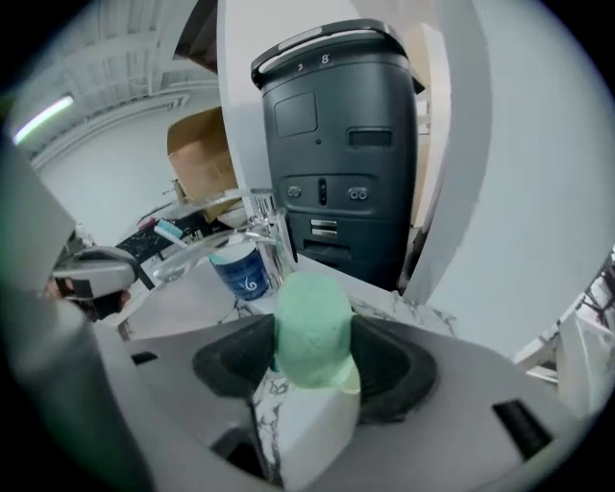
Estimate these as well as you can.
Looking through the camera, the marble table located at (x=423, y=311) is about 15 centimetres away.
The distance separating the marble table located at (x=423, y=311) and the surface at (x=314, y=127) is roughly 50 centimetres.
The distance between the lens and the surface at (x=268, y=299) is 23 centimetres.
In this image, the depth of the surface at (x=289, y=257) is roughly 17 centimetres.
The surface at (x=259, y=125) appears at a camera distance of 60 centimetres.
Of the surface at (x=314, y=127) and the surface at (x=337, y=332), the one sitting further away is the surface at (x=314, y=127).
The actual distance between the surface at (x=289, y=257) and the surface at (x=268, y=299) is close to 11 centimetres.
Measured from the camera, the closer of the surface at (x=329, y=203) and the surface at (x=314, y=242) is the surface at (x=329, y=203).
